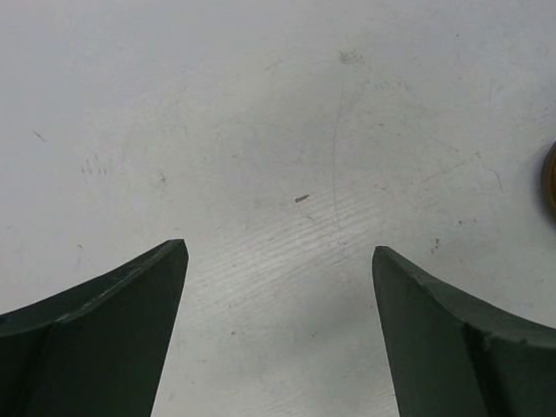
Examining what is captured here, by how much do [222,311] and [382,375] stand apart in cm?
13.7

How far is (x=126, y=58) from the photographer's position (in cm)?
37.4

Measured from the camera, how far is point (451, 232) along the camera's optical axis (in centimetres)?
30.8

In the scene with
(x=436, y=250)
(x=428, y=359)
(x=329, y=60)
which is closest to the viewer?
(x=428, y=359)

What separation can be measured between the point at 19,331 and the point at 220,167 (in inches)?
11.19

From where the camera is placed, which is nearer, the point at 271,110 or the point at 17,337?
the point at 17,337

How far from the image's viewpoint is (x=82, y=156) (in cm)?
36.7

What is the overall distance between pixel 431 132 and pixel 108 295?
0.964 ft

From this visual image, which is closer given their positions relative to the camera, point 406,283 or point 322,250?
point 406,283

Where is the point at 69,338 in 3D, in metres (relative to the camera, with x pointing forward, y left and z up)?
(0.075, 0.039, -0.025)

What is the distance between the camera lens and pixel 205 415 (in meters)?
0.32

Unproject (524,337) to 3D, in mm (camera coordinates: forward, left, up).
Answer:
(64, -41, -22)

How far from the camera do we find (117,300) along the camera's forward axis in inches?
3.74

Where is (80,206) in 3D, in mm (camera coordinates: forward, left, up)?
(361, 178, 2)

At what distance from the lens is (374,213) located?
319 mm

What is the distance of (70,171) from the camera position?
0.37 metres

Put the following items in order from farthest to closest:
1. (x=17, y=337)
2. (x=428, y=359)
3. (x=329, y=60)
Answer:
(x=329, y=60)
(x=428, y=359)
(x=17, y=337)

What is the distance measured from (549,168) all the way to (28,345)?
323 mm

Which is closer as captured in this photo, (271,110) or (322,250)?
(322,250)

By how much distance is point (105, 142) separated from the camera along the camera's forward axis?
366mm

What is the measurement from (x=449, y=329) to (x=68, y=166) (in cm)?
37.5

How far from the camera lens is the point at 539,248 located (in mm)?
296

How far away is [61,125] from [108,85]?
0.06 metres
